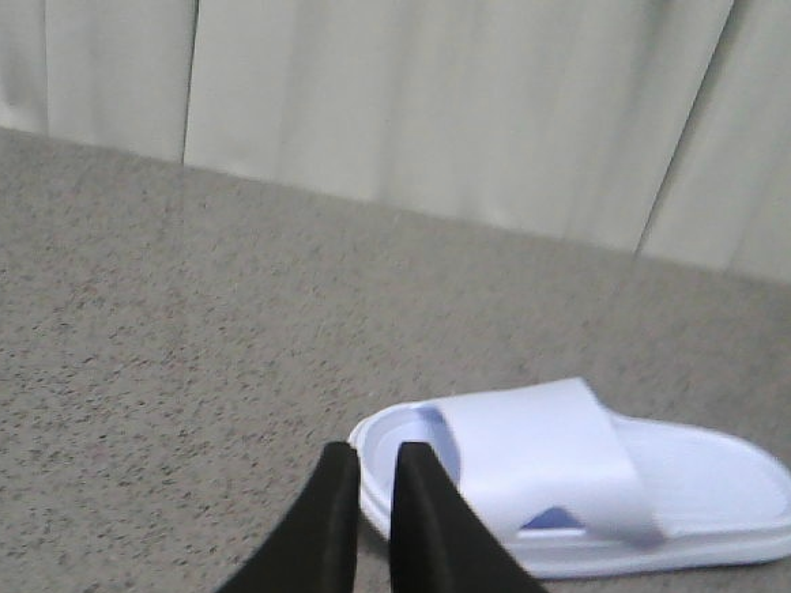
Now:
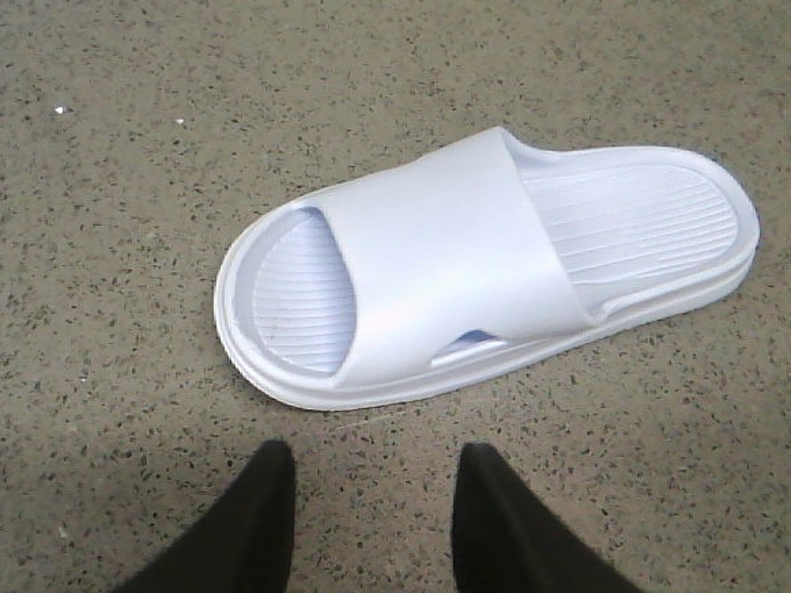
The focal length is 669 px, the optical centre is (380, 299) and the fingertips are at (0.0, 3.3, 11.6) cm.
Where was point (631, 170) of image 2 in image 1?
[688, 446]
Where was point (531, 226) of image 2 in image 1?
[608, 438]
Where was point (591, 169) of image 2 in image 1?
[654, 437]
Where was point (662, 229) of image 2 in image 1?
[719, 491]
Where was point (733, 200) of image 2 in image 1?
[779, 481]
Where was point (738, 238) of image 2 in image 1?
[789, 506]
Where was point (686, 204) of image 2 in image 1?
[740, 478]
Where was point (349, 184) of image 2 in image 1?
[460, 396]
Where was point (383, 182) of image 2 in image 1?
[486, 395]
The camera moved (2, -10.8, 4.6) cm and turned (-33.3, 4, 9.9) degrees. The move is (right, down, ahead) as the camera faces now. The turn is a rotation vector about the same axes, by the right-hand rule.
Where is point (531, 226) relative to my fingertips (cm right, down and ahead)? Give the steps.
In image 1: (608, 438)
Lens distortion: small
Corrected for the turn = (608, 438) rotated by (33.3, -4, -9.9) degrees = (556, -3)
Parallax in y = -3 − 226 = -229 px
Pixels from centre = -3 − 299 = -302 px
Depth = (focal length × move down − pixels from centre × move ahead) ÷ parallax = (669 × (-10.8) − (-302) × 4.6) ÷ (-229) = (-7225.2 − (-1389.2)) ÷ (-229) = -5836 ÷ (-229) = 25.5 cm
Right of the camera = (x − centre x) × depth ÷ focal length = (531 − 380) × 25.5 ÷ 669 = 5.8 cm
Down from the camera = (y − centre y) × depth ÷ focal length = (226 − 299) × 25.5 ÷ 669 = -2.8 cm
Offset = (right, down, depth) − fingertips = (5.8, -2.8, 25.5) − (0.0, 3.3, 11.6) = (5.8, -6.1, 13.9) cm
Between the fingers? no
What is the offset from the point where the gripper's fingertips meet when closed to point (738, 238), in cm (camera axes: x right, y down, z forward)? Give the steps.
In image 1: (789, 506)
Lens distortion: small
Corrected for the turn = (789, 506) rotated by (33.3, -4, -9.9) degrees = (730, 37)
Parallax in y = 37 − 238 = -201 px
Pixels from centre = 37 − 299 = -262 px
Depth = (focal length × move down − pixels from centre × move ahead) ÷ parallax = (669 × (-10.8) − (-262) × 4.6) ÷ (-201) = (-7225.2 − (-1205.2)) ÷ (-201) = -6020 ÷ (-201) = 30.0 cm
Right of the camera ≈ 15.8 cm
Down from the camera ≈ -2.7 cm
Offset = (right, down, depth) − fingertips = (15.8, -2.7, 30.0) − (0.0, 3.3, 11.6) = (15.8, -6.0, 18.4) cm
Between the fingers? no
